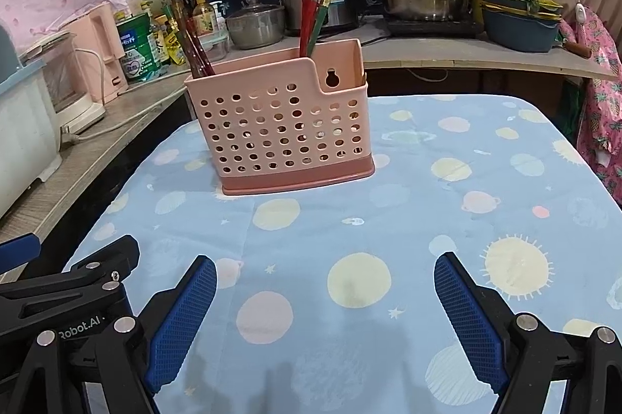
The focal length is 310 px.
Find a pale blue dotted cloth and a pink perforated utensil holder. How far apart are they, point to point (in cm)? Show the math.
Pale blue dotted cloth: at (325, 374), depth ~ 18.6 cm
Pink perforated utensil holder: at (283, 119), depth ~ 31.1 cm
Offset in the image plane ~ 20.0 cm
Depth offset = 31.1 - 18.6 = 12.5 cm
Straight-line distance = sqrt(offset in the image plane**2 + depth offset**2) = sqrt(20.0**2 + 12.5**2) = 23.6 cm
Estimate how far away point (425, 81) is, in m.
0.708
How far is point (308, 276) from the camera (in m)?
0.258
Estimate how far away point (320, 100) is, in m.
0.303
